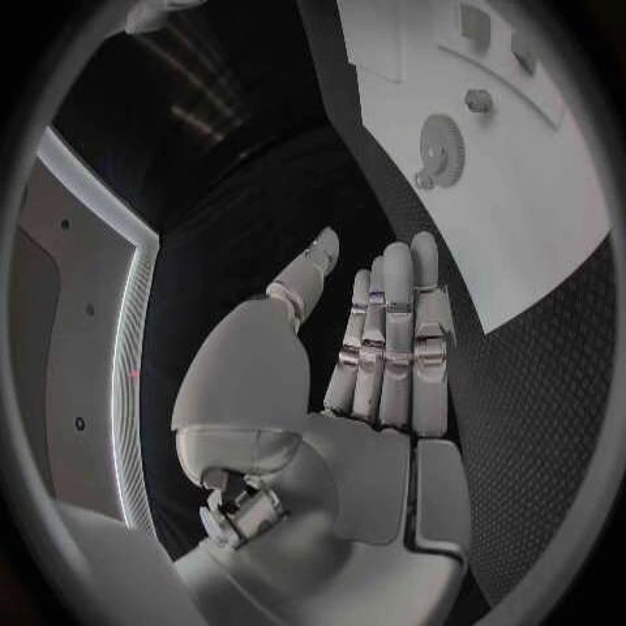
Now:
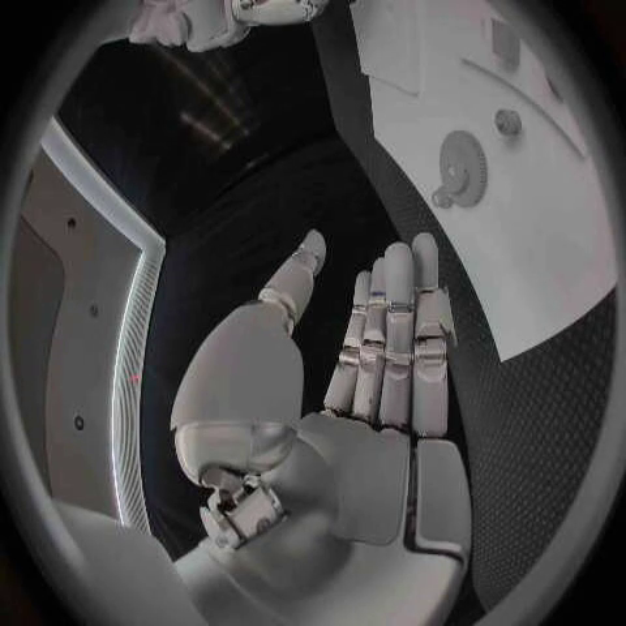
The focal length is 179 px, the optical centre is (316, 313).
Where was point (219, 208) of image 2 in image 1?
[212, 200]
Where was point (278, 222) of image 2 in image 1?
[271, 212]
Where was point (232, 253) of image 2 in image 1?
[227, 245]
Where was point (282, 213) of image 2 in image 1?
[275, 203]
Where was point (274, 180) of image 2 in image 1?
[267, 171]
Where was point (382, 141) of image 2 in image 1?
[370, 128]
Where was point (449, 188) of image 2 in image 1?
[429, 169]
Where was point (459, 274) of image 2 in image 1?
[443, 252]
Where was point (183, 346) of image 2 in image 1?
[180, 340]
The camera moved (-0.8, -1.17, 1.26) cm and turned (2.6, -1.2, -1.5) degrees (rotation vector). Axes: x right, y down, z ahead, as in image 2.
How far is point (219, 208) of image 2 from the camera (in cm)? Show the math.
Same point in image 1: (212, 200)
Lens distortion: too large to triangulate
Depth by eye: about 129.9 cm
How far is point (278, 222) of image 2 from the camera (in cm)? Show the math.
Same point in image 1: (271, 212)
Lens distortion: too large to triangulate
Depth by eye: about 101.6 cm
